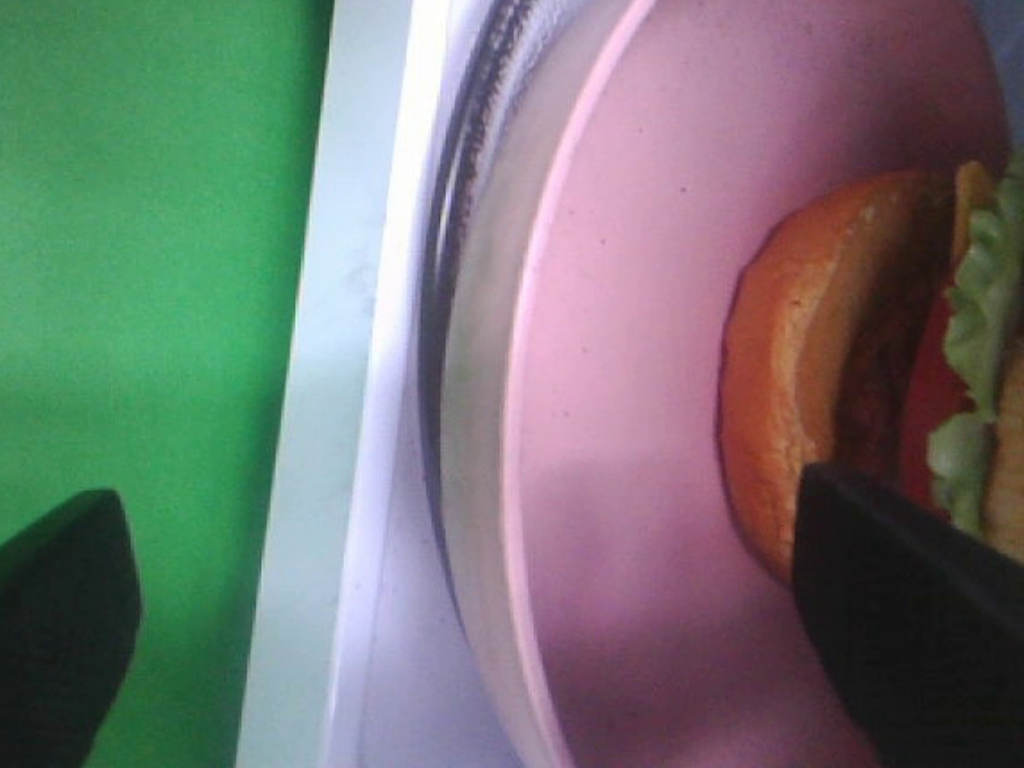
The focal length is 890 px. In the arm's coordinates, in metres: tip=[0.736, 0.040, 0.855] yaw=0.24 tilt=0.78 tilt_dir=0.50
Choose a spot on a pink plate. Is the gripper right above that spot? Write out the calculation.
Pink plate: pixel (783, 52)
Going straight down, the gripper lands at: (174, 450)
Error right in the picture ≈ 0.120 m
Error up in the picture ≈ 0.079 m
Picture right, in the arm's axes = (cos(yaw), sin(yaw)) = (cos(0.24), sin(0.24)) = (0.971, 0.238)
Picture up, in the arm's axes = (-sin(yaw), cos(yaw)) = (-0.238, 0.971)
Move = error right * picture right + error up * picture up = 0.120 * (0.971, 0.238) + 0.079 * (-0.238, 0.971) = (0.098, 0.105) m
Goal = tip + move = (0.736, 0.040) + (0.098, 0.105) = (0.834, 0.145) m
Distance to move = sqrt(0.098^2 + 0.105^2) = 0.144 m
Lined up (within 0.02 m)? 0.144 >= 0.02, so no
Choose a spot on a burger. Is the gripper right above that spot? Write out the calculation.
Burger: pixel (874, 342)
Going straight down, the gripper lands at: (174, 450)
Error right in the picture ≈ 0.120 m
Error up in the picture ≈ 0.017 m
Picture right, in the arm's axes = (cos(yaw), sin(yaw)) = (cos(0.24), sin(0.24)) = (0.971, 0.238)
Picture up, in the arm's axes = (-sin(yaw), cos(yaw)) = (-0.238, 0.971)
Move = error right * picture right + error up * picture up = 0.120 * (0.971, 0.238) + 0.017 * (-0.238, 0.971) = (0.112, 0.045) m
Goal = tip + move = (0.736, 0.040) + (0.112, 0.045) = (0.848, 0.085) m
Distance to move = sqrt(0.112^2 + 0.045^2) = 0.121 m
Lined up (within 0.02 m)? 0.121 >= 0.02, so no
